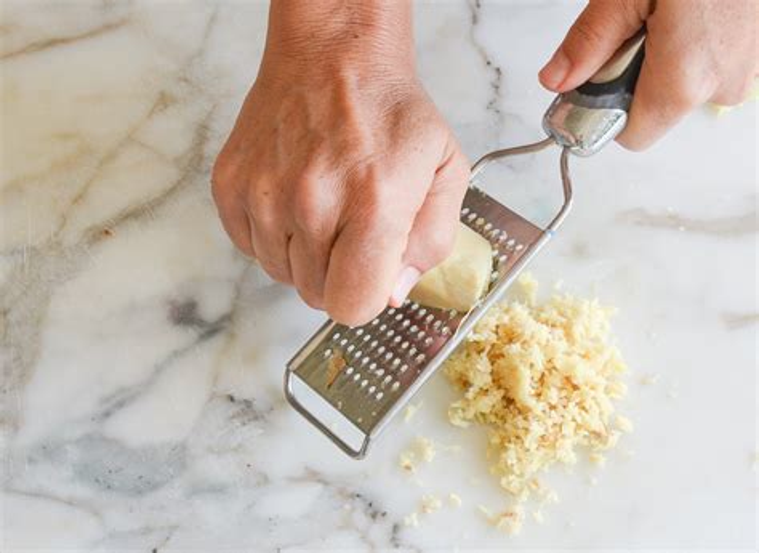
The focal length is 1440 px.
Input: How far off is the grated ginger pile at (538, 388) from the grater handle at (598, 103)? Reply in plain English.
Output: approx 12.4 centimeters
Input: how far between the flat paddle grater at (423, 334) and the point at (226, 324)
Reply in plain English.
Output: Straight line: 9.6 centimeters.
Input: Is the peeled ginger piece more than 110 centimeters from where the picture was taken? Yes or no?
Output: No.
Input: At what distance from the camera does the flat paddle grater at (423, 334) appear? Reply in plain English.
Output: That's 61.0 centimeters.
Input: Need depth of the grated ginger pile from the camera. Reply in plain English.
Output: It's roughly 61.4 centimeters from the lens.
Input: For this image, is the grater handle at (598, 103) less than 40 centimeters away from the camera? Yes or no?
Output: No.
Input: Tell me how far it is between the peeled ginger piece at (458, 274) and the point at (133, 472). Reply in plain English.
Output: Looks like 16.6 centimeters.
